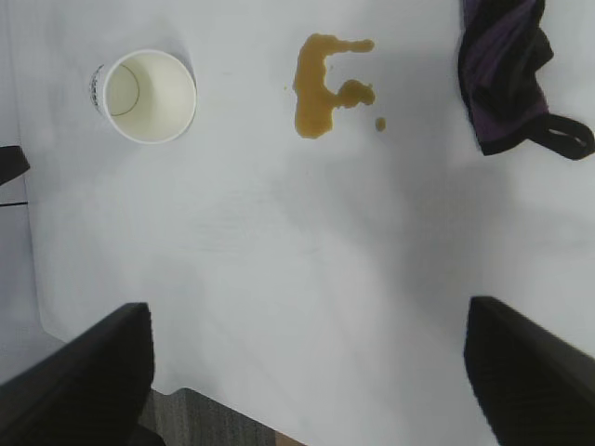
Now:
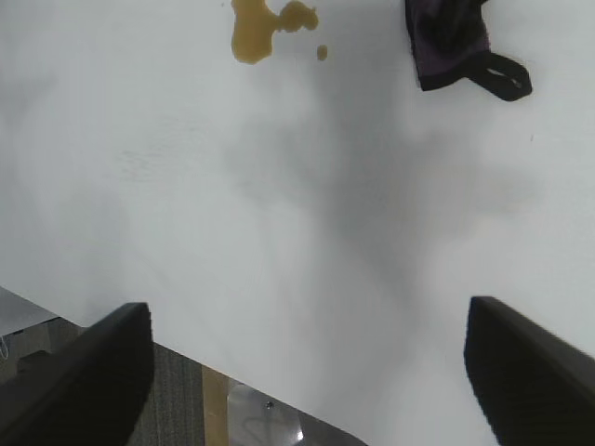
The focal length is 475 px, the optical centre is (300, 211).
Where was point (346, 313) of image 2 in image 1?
[424, 379]
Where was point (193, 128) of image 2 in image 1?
[262, 200]
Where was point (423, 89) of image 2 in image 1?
[484, 154]
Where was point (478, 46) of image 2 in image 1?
[536, 110]
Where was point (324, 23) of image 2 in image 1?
[380, 97]
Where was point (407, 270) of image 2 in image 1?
hidden
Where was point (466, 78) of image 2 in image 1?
[528, 140]
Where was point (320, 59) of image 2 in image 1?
[378, 130]
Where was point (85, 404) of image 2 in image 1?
on the gripper
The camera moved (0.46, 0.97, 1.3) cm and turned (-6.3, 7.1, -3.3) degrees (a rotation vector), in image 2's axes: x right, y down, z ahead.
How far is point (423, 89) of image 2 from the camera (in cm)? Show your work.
Match in image 1: (484, 154)
Lens distortion: small
With the camera's turn undone = (484, 154) rotated by (6.3, -7.1, 3.3) degrees = (426, 112)
Shift in y = 112 − 89 = 23 px
Pixels from centre = 112 − 211 = -99 px
Depth = (focal length × move down − pixels from centre × move ahead) / shift = (475 × 0.97 − (-99) × 1.3) / 23 = (460.75 − (-128.7)) / 23 = 589.45 / 23 = 25.6 cm
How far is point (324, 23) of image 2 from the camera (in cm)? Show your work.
Match in image 1: (380, 97)
Lens distortion: small
With the camera's turn undone = (380, 97) rotated by (6.3, -7.1, 3.3) degrees = (330, 45)
Shift in y = 45 − 23 = 22 px
Pixels from centre = 45 − 211 = -166 px
Depth = (focal length × move down − pixels from centre × move ahead) / shift = (475 × 0.97 − (-166) × 1.3) / 22 = (460.75 − (-215.8)) / 22 = 676.55 / 22 = 30.8 cm
